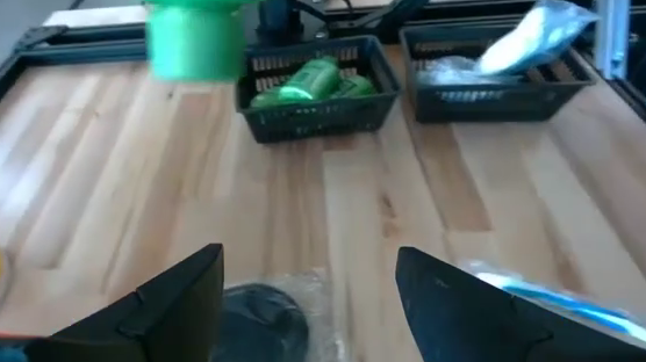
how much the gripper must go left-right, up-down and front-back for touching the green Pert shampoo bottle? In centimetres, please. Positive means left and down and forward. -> [3.1, -6.5, 0.8]
